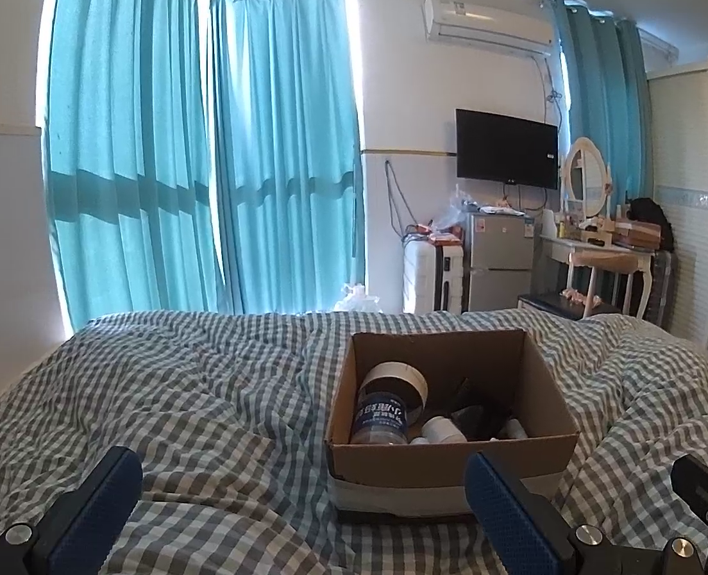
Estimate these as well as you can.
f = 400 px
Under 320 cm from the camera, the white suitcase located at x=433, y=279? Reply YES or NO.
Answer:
YES.
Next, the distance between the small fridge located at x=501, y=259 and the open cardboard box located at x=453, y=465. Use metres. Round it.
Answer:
They're about 1.97 m apart.
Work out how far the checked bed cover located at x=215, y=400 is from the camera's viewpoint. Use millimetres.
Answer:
Depth: 433 mm.
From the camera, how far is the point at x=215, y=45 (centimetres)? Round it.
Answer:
The camera is 209 cm from the point at x=215, y=45.
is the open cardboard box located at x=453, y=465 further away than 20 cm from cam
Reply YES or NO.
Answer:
YES.
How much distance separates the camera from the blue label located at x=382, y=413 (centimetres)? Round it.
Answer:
I'd estimate 39 cm.
